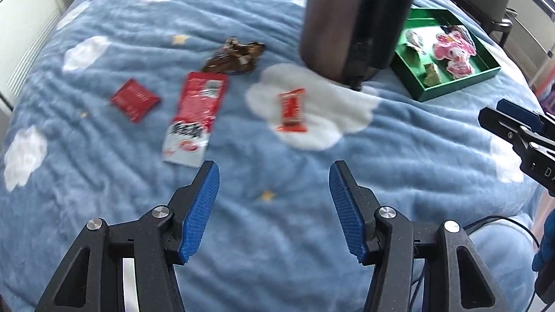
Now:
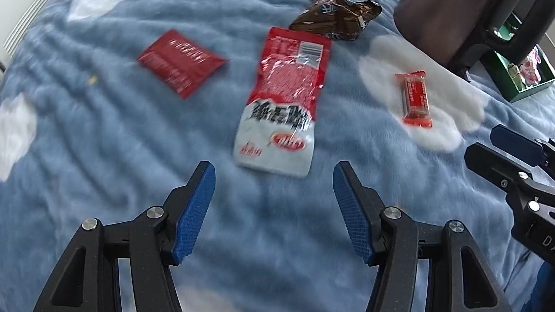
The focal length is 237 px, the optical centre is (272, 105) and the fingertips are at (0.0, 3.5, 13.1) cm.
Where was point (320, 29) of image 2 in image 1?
[223, 68]
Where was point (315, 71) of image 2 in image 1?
[214, 99]
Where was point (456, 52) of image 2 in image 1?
[343, 67]
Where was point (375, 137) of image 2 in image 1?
[249, 141]
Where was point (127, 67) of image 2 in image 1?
[104, 105]
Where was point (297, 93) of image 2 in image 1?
[200, 115]
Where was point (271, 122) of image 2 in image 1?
[180, 135]
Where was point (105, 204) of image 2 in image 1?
[92, 190]
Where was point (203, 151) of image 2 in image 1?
[146, 155]
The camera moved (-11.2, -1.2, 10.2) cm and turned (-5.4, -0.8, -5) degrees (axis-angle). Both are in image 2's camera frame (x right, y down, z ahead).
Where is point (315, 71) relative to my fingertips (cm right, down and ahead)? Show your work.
Same point in image 1: (214, 99)
Lens distortion: small
With the camera's turn undone = (214, 99) rotated by (5.4, 0.8, 5) degrees = (219, 72)
Parallax in x = 219 - 315 = -96 px
Pixels from centre = 219 - 272 = -53 px
Depth = (focal length * move right - pixels from centre * move ahead) / parallax = (237 * (-11.2) - (-53) * 10.2) / (-96) = (-2654.4 - (-540.6)) / (-96) = -2113.8 / (-96) = 22.0 cm
Right of the camera: about 4.1 cm
Down from the camera: about -3.3 cm
From the fingertips = (right, down, depth) - fingertips = (4.1, -3.3, 22.0) - (0.0, 3.5, 13.1) = (4.1, -6.8, 8.9) cm
Between the fingers? no
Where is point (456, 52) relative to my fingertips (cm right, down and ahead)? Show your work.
Same point in image 1: (343, 67)
Lens distortion: too large to triangulate
Depth by eye: about 21.9 cm
Right of the camera: about 22.5 cm
Down from the camera: about -6.5 cm
From the fingertips = (right, down, depth) - fingertips = (22.5, -6.5, 21.9) - (0.0, 3.5, 13.1) = (22.5, -10.0, 8.8) cm
Between the fingers? no
